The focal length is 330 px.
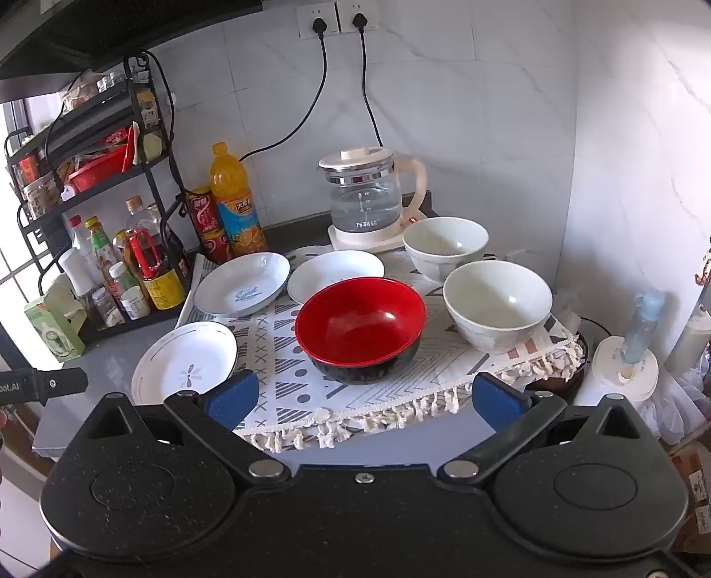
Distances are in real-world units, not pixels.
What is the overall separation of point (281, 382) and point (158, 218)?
40.9 cm

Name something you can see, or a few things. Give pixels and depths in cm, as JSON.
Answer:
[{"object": "red-lined black bowl", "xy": [360, 323], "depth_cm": 47.6}, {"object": "pale blue bottle", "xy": [640, 351], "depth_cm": 58.2}]

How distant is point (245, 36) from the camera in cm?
51.0

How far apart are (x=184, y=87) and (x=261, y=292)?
0.490 m

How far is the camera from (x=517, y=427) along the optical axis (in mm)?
69

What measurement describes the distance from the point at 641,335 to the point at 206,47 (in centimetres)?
115.9

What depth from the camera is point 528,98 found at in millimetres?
731

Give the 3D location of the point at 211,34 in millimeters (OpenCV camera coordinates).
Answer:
(-323, -550, 483)

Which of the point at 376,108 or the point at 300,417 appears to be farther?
the point at 376,108

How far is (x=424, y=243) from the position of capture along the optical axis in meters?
0.620

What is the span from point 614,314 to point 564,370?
0.696m

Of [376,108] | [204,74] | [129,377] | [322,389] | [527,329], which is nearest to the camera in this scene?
[527,329]

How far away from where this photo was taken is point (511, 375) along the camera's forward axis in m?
0.417

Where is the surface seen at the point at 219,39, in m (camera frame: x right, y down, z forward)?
(-0.308, -0.539, 0.497)

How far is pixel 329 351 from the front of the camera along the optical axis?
0.436 meters

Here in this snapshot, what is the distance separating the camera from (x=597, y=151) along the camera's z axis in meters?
0.766

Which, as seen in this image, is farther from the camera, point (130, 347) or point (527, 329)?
point (130, 347)

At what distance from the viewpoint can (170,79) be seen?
513 millimetres
